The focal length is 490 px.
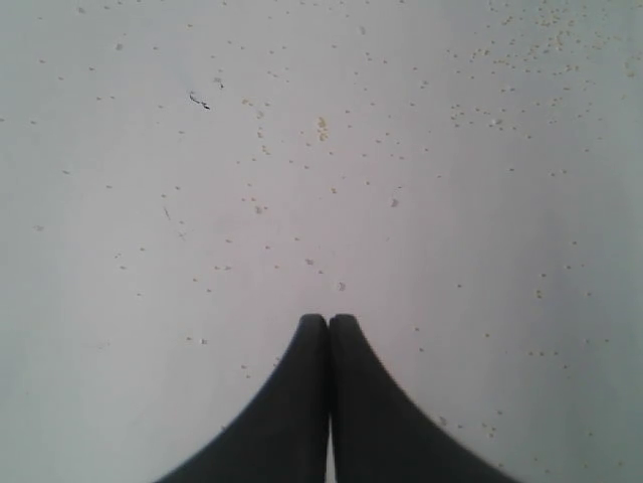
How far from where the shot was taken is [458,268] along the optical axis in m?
0.290

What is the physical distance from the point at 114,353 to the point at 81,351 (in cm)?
1.7

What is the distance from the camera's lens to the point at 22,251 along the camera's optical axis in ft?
0.908

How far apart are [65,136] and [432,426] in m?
0.282

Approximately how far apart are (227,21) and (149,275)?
16.1 cm

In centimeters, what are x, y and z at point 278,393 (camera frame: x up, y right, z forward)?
(-2.9, -0.7, 8.1)

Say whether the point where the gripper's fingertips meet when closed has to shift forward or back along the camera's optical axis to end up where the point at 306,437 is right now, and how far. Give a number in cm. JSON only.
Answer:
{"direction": "back", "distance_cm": 5.0}

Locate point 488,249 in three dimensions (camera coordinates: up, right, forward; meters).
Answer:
(-0.018, 0.100, 0.293)

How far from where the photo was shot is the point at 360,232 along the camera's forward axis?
0.290 metres

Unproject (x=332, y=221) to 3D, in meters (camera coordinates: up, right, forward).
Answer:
(-0.002, 0.007, 0.290)

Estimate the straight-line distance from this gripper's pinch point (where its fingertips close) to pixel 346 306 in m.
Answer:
0.164

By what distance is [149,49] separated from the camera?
0.302 m

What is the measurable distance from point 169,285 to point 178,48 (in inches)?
5.62

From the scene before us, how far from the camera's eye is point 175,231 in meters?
0.283

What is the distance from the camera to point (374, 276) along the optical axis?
286 millimetres

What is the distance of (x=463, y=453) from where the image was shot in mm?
66

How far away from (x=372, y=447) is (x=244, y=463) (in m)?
0.017

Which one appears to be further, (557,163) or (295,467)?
(557,163)

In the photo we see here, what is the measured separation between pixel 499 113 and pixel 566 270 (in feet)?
0.335

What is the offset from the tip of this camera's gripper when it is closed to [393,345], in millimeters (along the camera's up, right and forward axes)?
(-40, 40, 161)

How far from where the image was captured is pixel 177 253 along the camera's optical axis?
0.923 ft

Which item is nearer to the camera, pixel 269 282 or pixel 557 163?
pixel 269 282

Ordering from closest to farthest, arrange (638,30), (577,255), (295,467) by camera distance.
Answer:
(295,467)
(577,255)
(638,30)

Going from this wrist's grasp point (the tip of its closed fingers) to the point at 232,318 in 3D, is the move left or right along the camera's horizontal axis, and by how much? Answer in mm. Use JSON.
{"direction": "left", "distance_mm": 51}

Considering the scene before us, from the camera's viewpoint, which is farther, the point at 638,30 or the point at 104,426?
the point at 638,30

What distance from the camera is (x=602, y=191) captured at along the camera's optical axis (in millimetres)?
303

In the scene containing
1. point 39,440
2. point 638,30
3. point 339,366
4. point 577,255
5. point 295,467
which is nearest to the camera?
point 295,467
